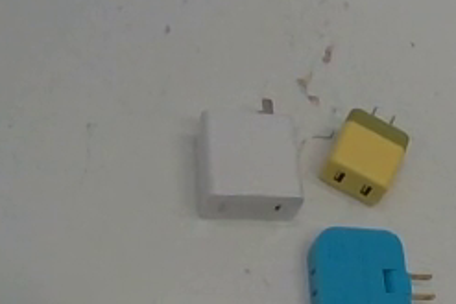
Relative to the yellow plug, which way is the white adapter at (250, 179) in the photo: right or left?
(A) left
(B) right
(A) left
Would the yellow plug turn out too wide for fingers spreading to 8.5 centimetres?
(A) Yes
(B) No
(B) No
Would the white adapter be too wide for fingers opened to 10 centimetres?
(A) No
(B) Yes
(A) No
